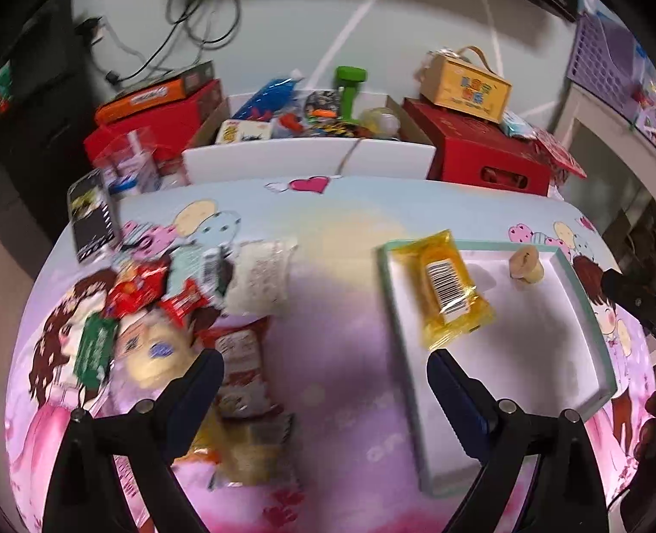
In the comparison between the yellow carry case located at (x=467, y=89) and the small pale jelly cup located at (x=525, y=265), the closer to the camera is the small pale jelly cup.
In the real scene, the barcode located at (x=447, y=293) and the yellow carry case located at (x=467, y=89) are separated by 57 centimeters, point to point.
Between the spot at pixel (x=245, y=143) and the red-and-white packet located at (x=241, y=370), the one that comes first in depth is the red-and-white packet located at (x=241, y=370).
